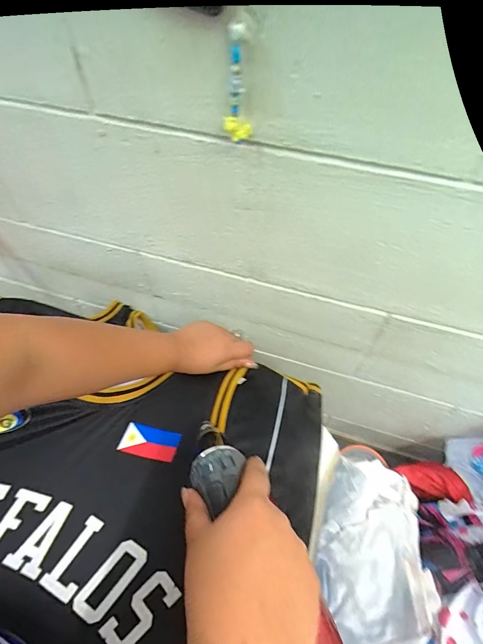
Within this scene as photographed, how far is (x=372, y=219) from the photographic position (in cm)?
39.4

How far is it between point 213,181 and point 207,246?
110 mm

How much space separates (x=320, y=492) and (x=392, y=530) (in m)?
0.113

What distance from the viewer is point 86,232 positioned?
57.4 cm

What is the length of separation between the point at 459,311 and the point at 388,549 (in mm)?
314

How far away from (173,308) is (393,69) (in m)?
0.496

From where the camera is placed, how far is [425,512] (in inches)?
25.50

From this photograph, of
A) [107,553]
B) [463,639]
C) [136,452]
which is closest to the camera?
[107,553]

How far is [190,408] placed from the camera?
0.456m

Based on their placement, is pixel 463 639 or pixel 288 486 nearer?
pixel 288 486

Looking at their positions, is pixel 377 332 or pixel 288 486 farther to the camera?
pixel 377 332

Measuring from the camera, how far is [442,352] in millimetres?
542

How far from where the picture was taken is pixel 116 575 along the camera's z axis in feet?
1.159

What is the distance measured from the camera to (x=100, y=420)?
44.1cm

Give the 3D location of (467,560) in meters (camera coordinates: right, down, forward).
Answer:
(0.357, 0.377, 0.548)

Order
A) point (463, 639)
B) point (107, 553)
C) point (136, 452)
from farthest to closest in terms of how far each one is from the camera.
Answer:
point (463, 639)
point (136, 452)
point (107, 553)

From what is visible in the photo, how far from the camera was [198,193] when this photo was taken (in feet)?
1.519

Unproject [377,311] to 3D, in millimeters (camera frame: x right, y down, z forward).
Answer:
(201, -16, 512)

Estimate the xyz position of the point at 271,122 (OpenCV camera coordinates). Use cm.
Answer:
(3.1, -20.3, 35.3)

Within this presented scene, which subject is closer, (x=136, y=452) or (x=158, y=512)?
(x=158, y=512)

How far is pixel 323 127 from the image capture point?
0.339m

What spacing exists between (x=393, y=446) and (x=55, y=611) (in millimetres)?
742

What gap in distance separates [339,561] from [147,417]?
29.3cm
